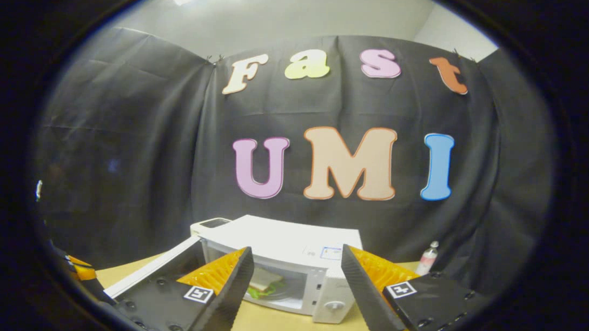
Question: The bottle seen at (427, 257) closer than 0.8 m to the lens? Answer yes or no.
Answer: Yes.

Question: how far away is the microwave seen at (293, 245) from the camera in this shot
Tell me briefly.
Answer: From where the picture was taken, the microwave seen at (293, 245) is about 0.382 m away.

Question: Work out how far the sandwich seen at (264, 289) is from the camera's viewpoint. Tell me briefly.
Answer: The range from the camera to the sandwich seen at (264, 289) is 0.368 m.

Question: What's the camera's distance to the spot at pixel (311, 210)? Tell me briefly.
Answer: From the lens, the spot at pixel (311, 210) is about 0.670 m away.

